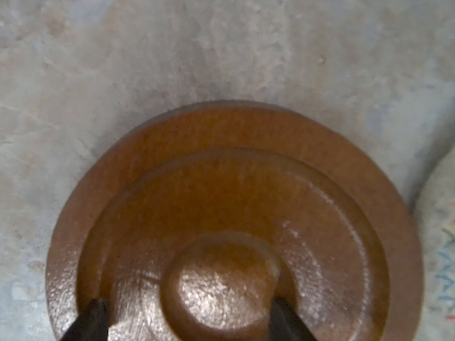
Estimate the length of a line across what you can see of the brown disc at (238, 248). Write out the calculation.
Real span ≈ 10.8 cm
Edge pixels: (50, 248), (419, 248)
Span in the image = 419 - 50 = 369 px
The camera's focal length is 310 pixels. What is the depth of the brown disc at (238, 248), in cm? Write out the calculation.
Depth = focal length · real span / span in the image = 310 · 10.8 / 369 = 9.1 cm
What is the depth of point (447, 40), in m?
0.083
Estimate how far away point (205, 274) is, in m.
0.094
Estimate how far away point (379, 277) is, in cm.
9.0
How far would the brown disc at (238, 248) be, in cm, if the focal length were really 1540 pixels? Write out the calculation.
Depth = focal length · real span / span in the image = 1540 · 10.8 / 369 = 45.1 cm
